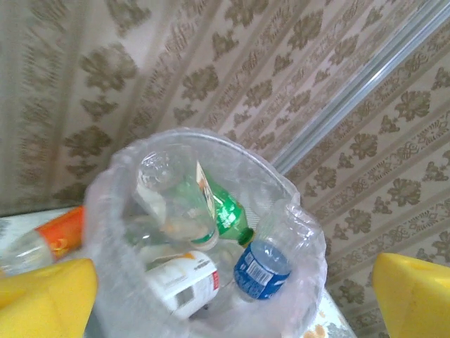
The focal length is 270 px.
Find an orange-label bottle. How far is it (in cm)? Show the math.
Pixel: (61, 232)
Opposite edges: (58, 217), (75, 249)
Size in the image = sqrt((75 - 58)^2 + (249 - 217)^2) = 36 px
Actual size: about 5.7 cm
Distance = focal length * actual size / size in the image = 270 * 5.7 / 36 = 42.8 cm
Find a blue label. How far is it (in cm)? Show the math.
Pixel: (260, 282)
Opposite edges: (239, 260), (277, 290)
Size in the image = sqrt((277 - 239)^2 + (290 - 260)^2) = 48 px
Actual size: about 5.9 cm
Distance = focal length * actual size / size in the image = 270 * 5.9 / 48 = 33.2 cm
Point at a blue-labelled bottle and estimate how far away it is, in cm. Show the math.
Pixel: (286, 230)
Opposite edges: (242, 293), (302, 209)
Size in the image = sqrt((302 - 242)^2 + (293 - 209)^2) = 103 px
Actual size: about 13.0 cm
Distance = focal length * actual size / size in the image = 270 * 13.0 / 103 = 34.1 cm
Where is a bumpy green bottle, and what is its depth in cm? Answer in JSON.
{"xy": [232, 218], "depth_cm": 38.3}
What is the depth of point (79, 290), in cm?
8.4
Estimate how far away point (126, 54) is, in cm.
33.1
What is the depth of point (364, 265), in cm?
70.1
